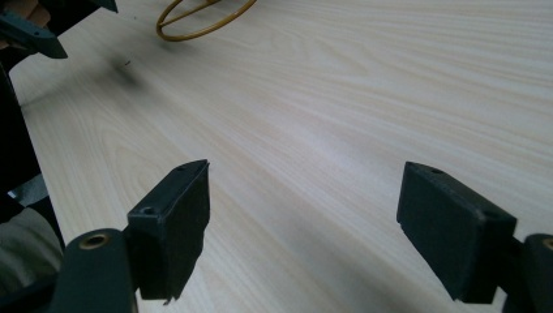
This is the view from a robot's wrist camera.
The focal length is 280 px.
distant one of the point at (x=540, y=148), the point at (x=450, y=236):
The point at (x=540, y=148)
the point at (x=269, y=88) distance from viewpoint:
9.3 inches
point-to-point distance the point at (x=157, y=170)–the point at (x=450, y=236):
8.1 inches
the point at (x=171, y=209) compared to the point at (x=157, y=170), nearer:
The point at (x=171, y=209)
the point at (x=369, y=42) distance from lens:
9.0 inches
sensor-to-point at (x=431, y=34) distance:
8.3 inches
Euclidean distance the point at (x=171, y=209) to the point at (x=431, y=34):
8.9 inches
